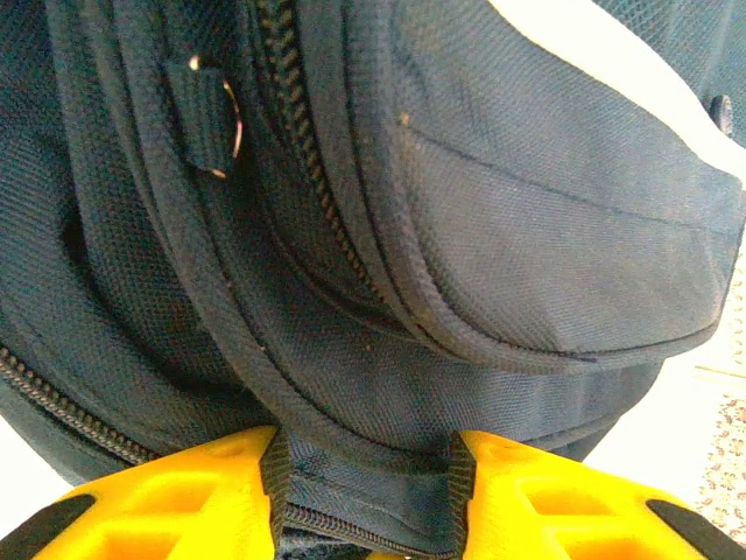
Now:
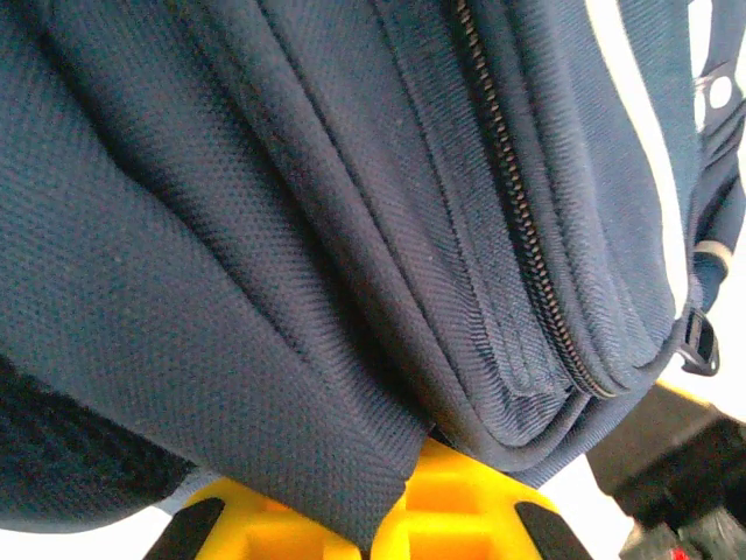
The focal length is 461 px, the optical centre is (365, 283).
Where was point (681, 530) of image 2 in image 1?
out of view
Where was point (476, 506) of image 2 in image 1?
on the gripper
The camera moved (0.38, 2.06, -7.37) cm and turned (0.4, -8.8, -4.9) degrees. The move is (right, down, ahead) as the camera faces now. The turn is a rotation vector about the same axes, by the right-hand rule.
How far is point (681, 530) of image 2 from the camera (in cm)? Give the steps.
In image 1: out of view, so can't triangulate
Depth ≈ 17.1 cm
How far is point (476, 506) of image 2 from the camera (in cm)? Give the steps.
In image 1: it moves with the camera, so can't triangulate
Depth ≈ 6.4 cm
